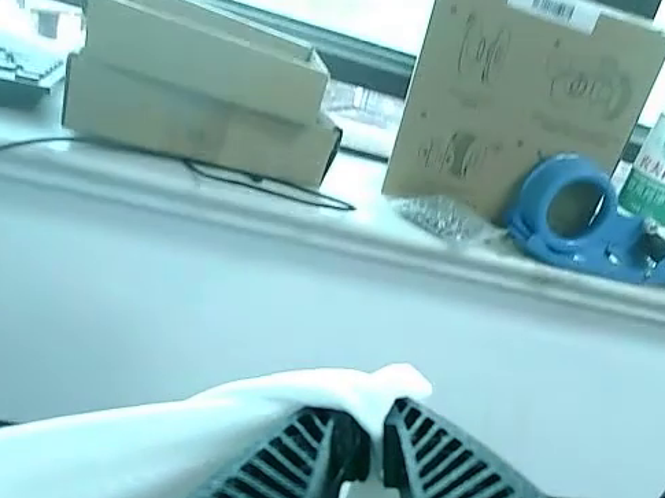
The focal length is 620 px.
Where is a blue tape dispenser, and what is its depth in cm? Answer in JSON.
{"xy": [565, 221], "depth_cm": 59.6}
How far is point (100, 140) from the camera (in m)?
0.485
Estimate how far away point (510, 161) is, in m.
0.564
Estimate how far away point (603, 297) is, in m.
0.552
